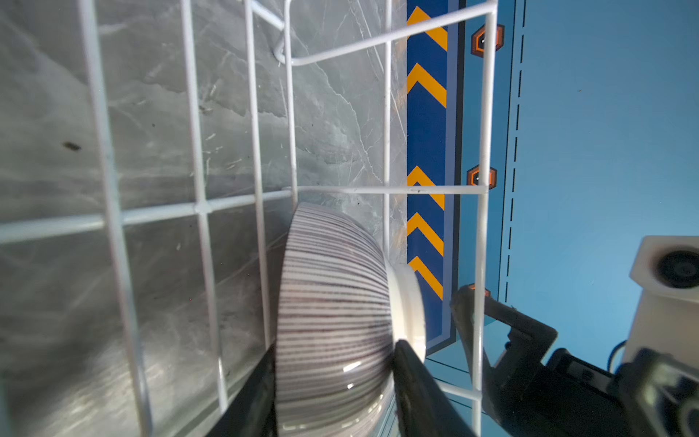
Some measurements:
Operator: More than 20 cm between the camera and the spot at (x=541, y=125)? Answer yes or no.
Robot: Yes.
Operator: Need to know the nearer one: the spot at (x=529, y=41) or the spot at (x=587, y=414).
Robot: spot at (x=587, y=414)
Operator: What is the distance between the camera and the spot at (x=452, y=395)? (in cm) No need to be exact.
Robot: 50
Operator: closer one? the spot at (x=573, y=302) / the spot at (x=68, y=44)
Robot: spot at (x=68, y=44)
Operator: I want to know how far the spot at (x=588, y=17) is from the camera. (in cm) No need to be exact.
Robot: 32
